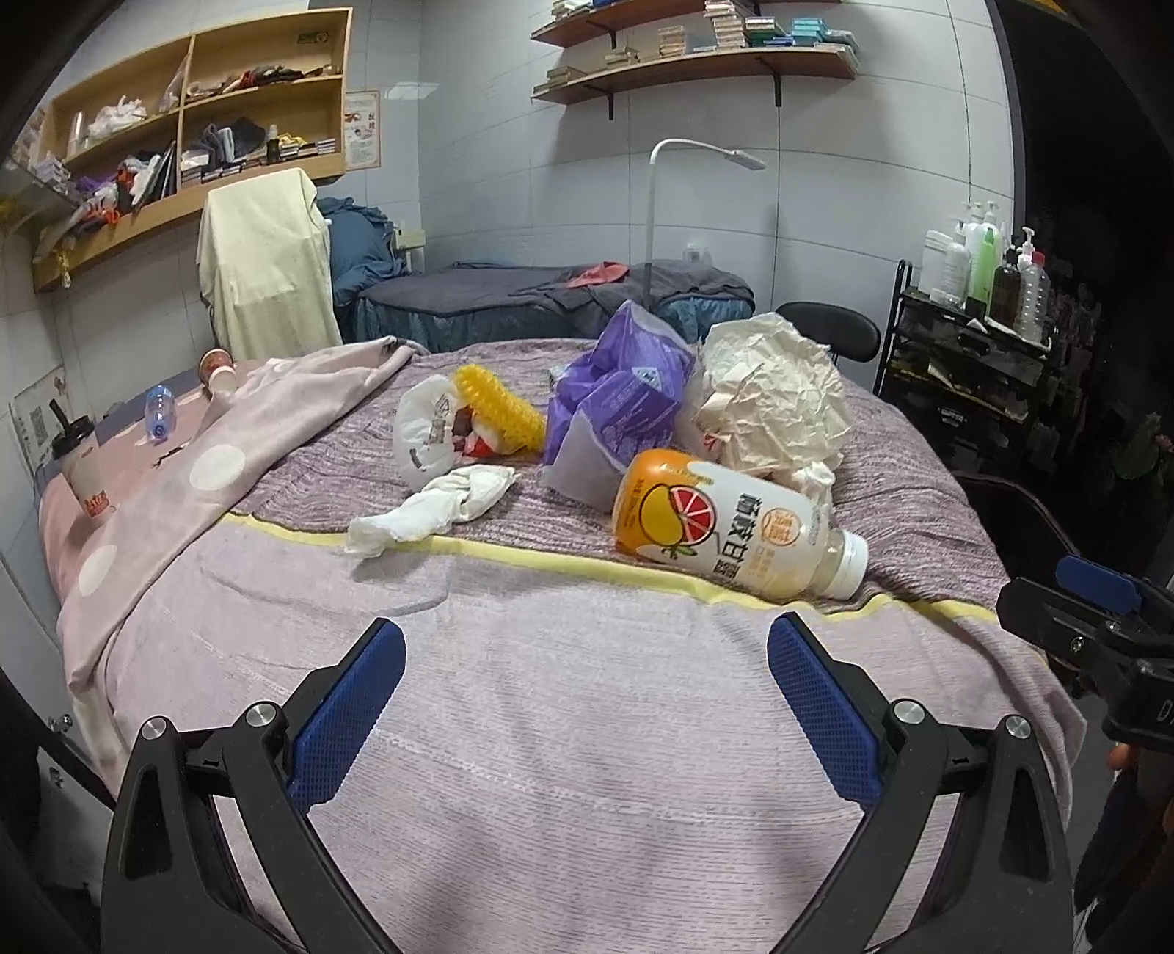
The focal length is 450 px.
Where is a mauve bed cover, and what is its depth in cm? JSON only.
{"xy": [573, 698], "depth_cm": 17.1}
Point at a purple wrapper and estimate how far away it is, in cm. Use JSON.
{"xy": [624, 397], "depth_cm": 27.4}
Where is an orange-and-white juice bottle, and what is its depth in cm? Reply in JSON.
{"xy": [734, 525], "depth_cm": 21.5}
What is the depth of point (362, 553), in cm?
24.9
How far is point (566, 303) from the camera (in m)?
0.922
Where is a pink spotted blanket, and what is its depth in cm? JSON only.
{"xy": [206, 470], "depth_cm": 34.4}
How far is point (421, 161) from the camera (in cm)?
220.9
